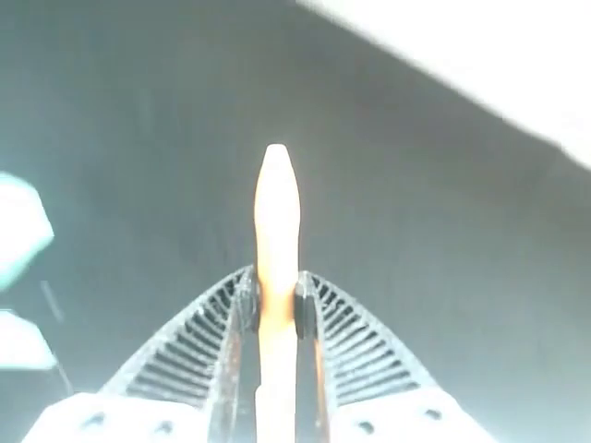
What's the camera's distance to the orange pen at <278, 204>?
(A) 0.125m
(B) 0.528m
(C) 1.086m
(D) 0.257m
A
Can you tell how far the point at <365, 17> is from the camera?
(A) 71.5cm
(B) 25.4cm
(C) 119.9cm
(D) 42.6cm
D
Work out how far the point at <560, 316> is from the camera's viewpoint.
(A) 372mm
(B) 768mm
A
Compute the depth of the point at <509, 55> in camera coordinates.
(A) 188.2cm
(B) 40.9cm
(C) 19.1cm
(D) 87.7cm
B
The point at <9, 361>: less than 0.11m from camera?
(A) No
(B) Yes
A
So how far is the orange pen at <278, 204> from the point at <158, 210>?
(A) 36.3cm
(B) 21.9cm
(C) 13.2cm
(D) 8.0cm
B
